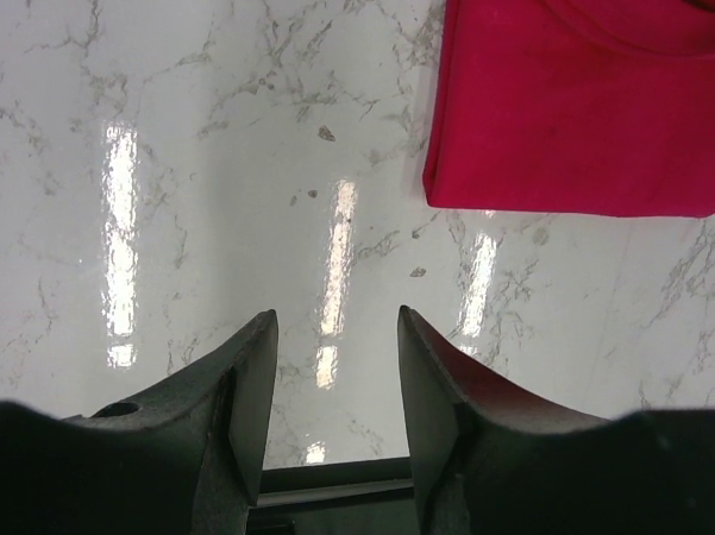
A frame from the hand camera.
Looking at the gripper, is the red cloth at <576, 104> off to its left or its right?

Right.

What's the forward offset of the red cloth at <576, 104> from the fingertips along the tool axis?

174 millimetres.

